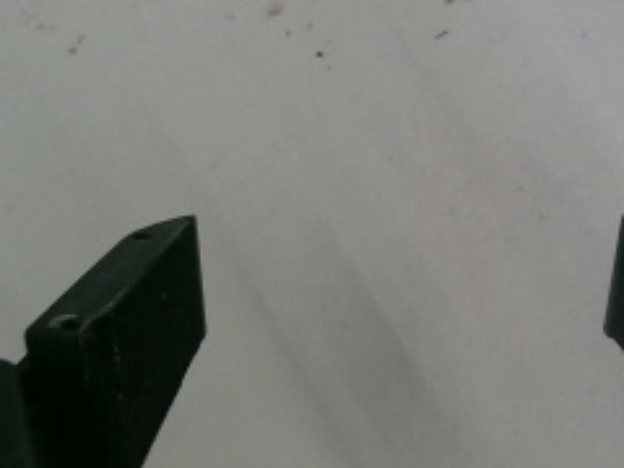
Question: From this vantage point, how far off is the spot at pixel [63, 141]?
A. 7.4 in
B. 12.4 in
C. 4.5 in
D. 2.7 in
Answer: A.

Question: What's the camera depth reading for the spot at pixel [406, 58]?
A. 7.2 in
B. 4.0 in
Answer: A.

Question: Check whether the distance from the camera to the spot at pixel [539, 53] is below 5 in.
A. No
B. Yes
Answer: A.

Question: Is the gap between the camera and the spot at pixel [204, 37] smaller than 11 in?
A. Yes
B. No
Answer: A.

Question: Please verify whether the lens is less than 2.7 in from the spot at pixel [419, 414].
A. Yes
B. No
Answer: B.

Question: Estimate how far the spot at pixel [419, 414] lies from the spot at pixel [204, 37] in the physical scene.
A. 3.2 in
B. 16.4 in
C. 5.5 in
D. 9.5 in
Answer: C.

Question: distance camera the spot at pixel [471, 373]
A. 4.7 in
B. 6.6 in
C. 3.3 in
Answer: B.

